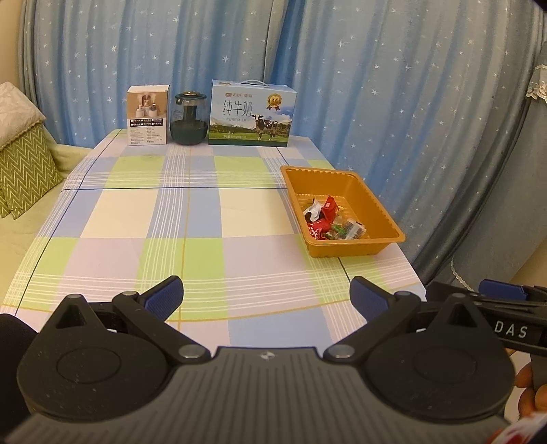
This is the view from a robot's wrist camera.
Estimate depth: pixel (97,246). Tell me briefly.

Roughly 40.3 cm from the viewpoint.

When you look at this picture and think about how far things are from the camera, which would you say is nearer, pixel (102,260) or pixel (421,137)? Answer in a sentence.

Pixel (102,260) sits closer.

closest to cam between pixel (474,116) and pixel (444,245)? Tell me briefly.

Closer: pixel (474,116)

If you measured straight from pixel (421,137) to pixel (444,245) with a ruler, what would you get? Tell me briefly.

Somewhere around 67.8 cm.

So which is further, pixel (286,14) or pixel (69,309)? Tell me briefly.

Pixel (286,14), I'd say.

